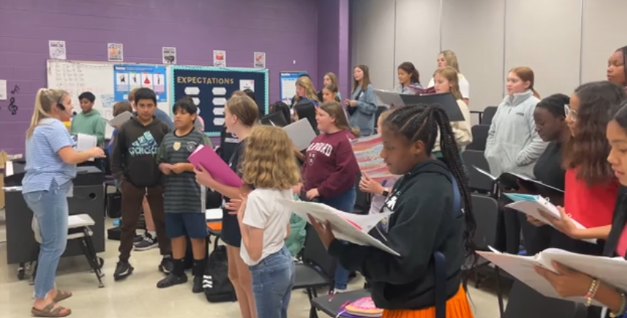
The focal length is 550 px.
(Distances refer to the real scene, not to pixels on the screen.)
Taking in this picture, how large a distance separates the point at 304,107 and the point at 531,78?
81.7 inches

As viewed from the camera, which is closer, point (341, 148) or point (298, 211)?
point (298, 211)

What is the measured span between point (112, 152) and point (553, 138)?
127 inches

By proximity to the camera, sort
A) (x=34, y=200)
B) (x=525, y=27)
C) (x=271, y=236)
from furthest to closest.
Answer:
(x=525, y=27)
(x=34, y=200)
(x=271, y=236)

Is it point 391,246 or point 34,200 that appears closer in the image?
point 391,246

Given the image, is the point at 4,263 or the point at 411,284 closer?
the point at 411,284

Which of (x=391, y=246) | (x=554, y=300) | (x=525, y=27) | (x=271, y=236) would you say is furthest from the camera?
(x=525, y=27)

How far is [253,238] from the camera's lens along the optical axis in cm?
239

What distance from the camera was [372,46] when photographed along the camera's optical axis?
28.4ft

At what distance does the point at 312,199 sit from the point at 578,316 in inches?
90.3

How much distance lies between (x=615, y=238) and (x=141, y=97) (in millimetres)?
3513

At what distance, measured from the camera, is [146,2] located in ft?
25.1

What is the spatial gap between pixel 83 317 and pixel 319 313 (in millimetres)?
1547

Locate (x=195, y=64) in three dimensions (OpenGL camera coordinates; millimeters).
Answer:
(-1718, 1375, -8055)

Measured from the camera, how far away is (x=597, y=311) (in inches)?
68.4

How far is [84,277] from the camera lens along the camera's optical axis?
4.43m

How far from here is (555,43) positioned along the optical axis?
20.5 feet

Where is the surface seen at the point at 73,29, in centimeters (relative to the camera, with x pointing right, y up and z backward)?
(-311, 168, -718)

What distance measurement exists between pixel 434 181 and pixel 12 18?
22.5 ft

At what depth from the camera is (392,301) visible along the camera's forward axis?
1623 millimetres

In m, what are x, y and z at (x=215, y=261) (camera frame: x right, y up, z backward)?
(-0.69, -0.73, -3.94)

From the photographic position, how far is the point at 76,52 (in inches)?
284

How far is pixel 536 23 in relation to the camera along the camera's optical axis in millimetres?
6410
